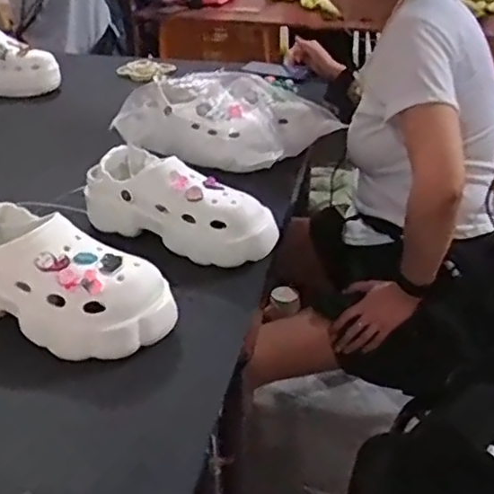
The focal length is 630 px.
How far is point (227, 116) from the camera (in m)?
1.039
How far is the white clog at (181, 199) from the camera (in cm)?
81.1
